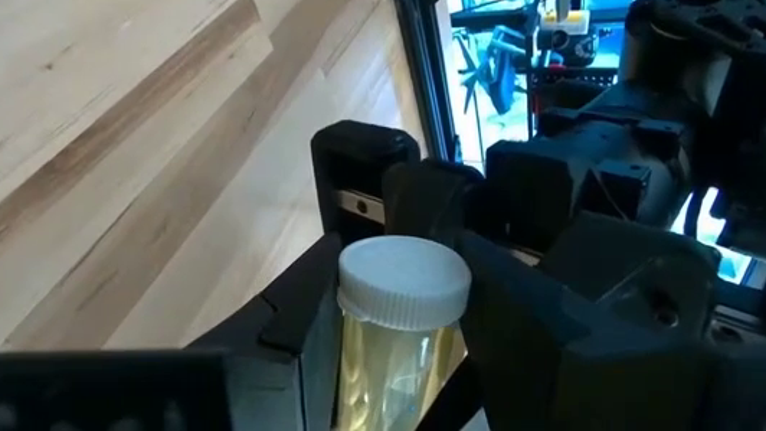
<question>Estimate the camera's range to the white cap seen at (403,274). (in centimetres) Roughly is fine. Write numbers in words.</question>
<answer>Nine centimetres.</answer>
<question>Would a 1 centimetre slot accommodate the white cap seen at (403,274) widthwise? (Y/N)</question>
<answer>N.</answer>
